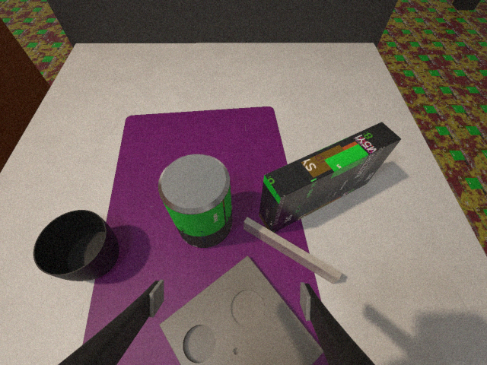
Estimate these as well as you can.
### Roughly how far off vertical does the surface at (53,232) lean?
Approximately 2°.

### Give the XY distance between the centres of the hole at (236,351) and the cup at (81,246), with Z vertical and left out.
Approximately 208 millimetres.

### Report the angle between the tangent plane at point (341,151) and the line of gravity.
Approximately 90°.

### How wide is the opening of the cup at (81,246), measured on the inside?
Approximately 72 millimetres.

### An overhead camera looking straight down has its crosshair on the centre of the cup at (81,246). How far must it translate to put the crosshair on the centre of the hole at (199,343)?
Approximately 171 millimetres.

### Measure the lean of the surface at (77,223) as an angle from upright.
Approximately 5°.

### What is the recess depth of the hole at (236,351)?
Approximately 5 millimetres.

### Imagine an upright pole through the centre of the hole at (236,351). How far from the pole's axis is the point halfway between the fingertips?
Approximately 32 millimetres.

